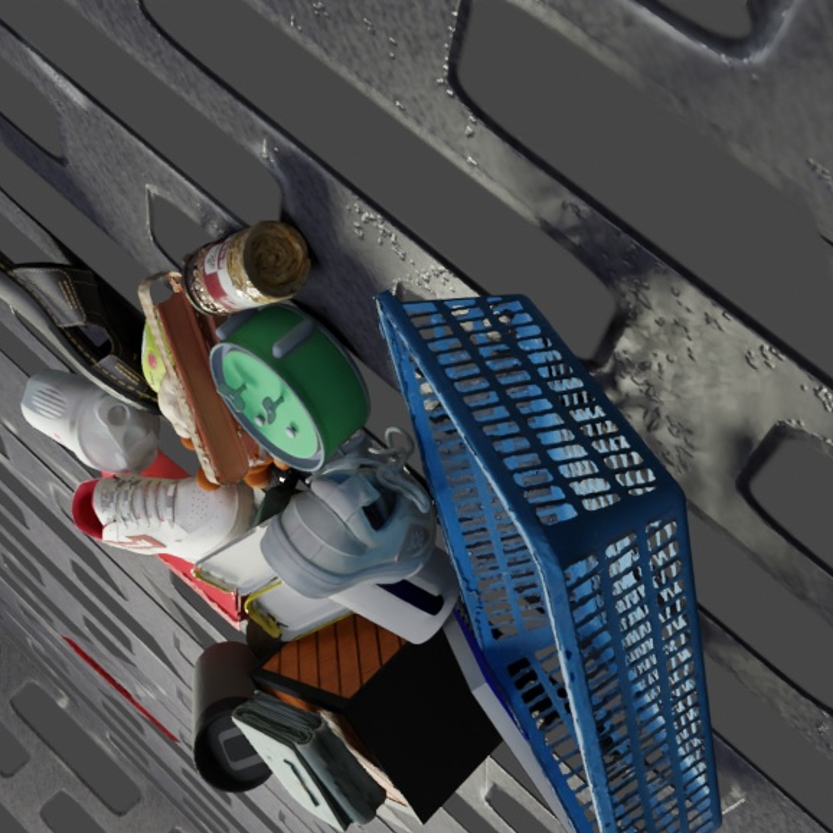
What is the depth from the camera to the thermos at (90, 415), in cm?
141.4
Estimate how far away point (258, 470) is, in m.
1.145
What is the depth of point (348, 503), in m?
0.897
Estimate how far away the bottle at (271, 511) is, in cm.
121.5
